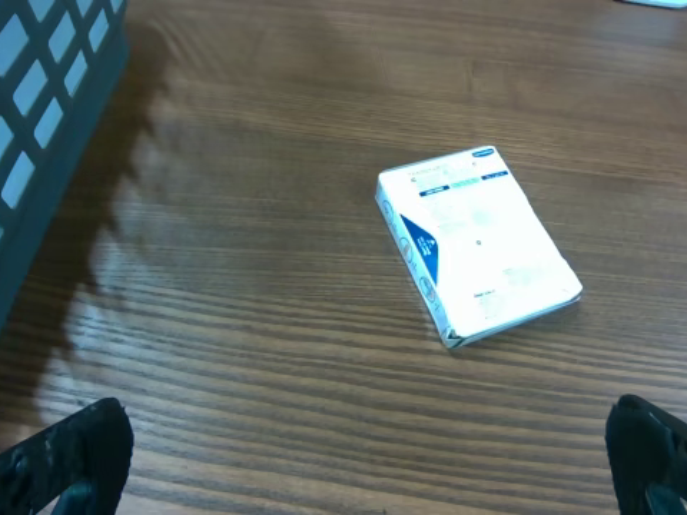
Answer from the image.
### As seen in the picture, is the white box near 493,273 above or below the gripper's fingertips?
above

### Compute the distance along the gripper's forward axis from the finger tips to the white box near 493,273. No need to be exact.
15 centimeters

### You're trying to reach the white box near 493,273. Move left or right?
right

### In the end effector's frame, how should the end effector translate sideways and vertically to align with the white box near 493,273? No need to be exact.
6 centimeters to the right; 4 centimeters down

